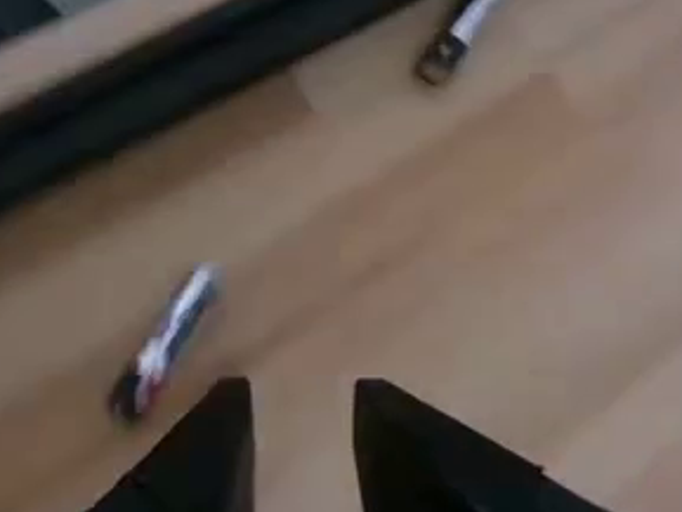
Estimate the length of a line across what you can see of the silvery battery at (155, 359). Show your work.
True span ~ 4.6 cm
Opposite edges: (118, 416), (216, 268)
Span in pixels = sqrt((216 - 118)**2 + (416 - 268)**2) = 178 px
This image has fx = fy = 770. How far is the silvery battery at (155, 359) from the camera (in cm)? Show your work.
Depth = focal length * true span / span in pixels = 770 * 4.6 / 178 = 19.9 cm
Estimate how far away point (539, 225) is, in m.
0.226
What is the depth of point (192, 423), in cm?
8.9
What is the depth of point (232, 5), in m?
0.200
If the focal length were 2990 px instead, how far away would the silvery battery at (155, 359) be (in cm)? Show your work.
Depth = focal length * true span / span in pixels = 2990 * 4.6 / 178 = 77.3 cm
